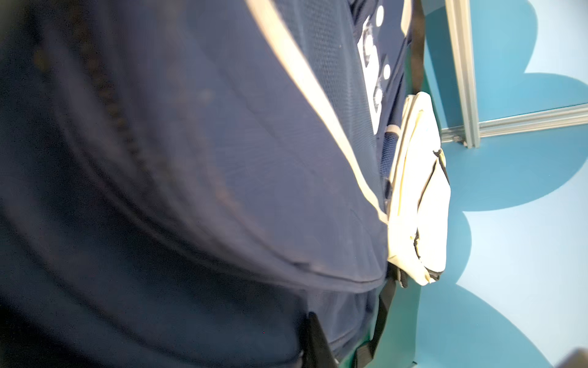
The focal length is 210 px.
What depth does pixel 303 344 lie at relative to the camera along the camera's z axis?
8.3cm

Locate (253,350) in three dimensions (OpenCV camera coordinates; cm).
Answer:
(-1.4, 5.6, 7.6)

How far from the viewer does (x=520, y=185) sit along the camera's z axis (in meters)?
0.548

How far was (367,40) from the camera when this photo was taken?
0.535 feet

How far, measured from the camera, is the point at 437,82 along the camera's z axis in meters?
0.532

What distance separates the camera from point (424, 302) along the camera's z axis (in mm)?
563

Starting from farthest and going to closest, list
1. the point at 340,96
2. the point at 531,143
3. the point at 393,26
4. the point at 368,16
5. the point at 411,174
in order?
1. the point at 531,143
2. the point at 411,174
3. the point at 393,26
4. the point at 368,16
5. the point at 340,96

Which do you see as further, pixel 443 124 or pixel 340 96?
pixel 443 124

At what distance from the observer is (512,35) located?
0.430m

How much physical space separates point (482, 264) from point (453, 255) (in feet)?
0.200

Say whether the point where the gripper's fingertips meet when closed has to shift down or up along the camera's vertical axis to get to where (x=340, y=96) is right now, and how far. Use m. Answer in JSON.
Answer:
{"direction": "up", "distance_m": 0.091}

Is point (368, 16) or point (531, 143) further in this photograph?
point (531, 143)

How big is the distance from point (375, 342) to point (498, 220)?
0.492 m

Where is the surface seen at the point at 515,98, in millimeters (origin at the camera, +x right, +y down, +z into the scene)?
(597, -228, 546)

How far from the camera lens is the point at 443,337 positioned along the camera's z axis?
0.528 metres

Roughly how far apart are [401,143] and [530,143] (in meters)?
0.521

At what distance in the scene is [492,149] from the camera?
0.613 m

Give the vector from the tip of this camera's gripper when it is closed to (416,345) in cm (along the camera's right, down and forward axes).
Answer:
(34.1, 34.7, 46.4)

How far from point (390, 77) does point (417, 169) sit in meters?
0.234

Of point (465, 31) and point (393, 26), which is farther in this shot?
point (465, 31)

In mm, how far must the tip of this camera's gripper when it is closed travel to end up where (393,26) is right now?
254

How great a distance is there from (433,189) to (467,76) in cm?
25.6

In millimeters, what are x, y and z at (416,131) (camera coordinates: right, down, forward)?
(231, -101, 380)

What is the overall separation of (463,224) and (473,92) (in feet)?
1.072

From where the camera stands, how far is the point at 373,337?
0.336m

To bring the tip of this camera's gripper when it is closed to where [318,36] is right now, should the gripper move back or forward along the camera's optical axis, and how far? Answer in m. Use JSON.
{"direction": "back", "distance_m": 0.020}

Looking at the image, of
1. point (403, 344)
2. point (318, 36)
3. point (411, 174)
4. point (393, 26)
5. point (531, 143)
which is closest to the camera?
point (318, 36)
